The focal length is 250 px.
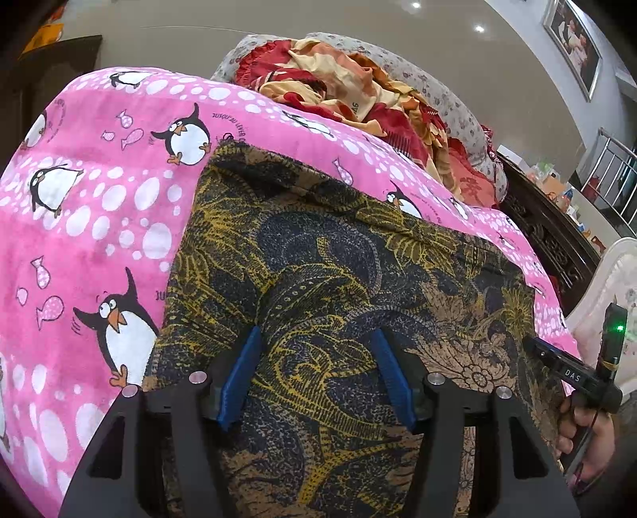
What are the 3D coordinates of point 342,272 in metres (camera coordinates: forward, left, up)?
(0.140, -0.014, -0.003)

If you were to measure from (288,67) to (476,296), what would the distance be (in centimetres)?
55.5

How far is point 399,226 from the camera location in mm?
175

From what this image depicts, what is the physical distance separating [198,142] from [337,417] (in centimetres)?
18.3

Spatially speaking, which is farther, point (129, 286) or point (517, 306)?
point (517, 306)

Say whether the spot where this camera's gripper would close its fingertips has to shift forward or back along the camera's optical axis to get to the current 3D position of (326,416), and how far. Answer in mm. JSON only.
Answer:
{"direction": "back", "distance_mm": 40}

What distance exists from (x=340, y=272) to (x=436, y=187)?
1.045 feet

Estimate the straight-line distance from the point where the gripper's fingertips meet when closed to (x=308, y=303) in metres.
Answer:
0.019

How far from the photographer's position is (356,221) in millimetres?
166

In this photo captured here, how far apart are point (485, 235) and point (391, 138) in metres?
0.409

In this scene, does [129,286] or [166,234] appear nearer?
[129,286]

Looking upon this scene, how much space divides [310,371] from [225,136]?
0.522 feet

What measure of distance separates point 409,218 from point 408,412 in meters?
0.150

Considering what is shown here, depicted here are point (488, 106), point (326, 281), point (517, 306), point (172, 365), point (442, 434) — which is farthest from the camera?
point (488, 106)

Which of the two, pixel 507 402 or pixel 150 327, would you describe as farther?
pixel 150 327

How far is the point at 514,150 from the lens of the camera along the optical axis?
108.9 cm

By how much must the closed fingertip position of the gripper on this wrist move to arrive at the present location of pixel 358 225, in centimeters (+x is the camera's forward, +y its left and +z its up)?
(3.5, -2.7, 6.3)

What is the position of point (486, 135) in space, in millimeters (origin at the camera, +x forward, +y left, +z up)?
(836, -793, 624)

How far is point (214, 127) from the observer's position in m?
0.145

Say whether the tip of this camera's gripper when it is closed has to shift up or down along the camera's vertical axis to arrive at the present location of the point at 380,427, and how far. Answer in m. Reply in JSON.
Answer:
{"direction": "down", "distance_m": 0.036}

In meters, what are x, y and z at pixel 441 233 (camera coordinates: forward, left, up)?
(0.192, -0.105, 0.029)

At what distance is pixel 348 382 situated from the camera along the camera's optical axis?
0.102 m

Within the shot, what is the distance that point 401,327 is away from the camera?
137mm

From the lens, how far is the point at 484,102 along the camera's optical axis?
84.9 centimetres

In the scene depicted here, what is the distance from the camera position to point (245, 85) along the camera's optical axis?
0.467 m

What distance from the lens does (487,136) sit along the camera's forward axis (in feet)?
2.750

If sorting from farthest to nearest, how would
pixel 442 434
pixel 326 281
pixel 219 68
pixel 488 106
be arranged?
pixel 488 106 → pixel 219 68 → pixel 326 281 → pixel 442 434
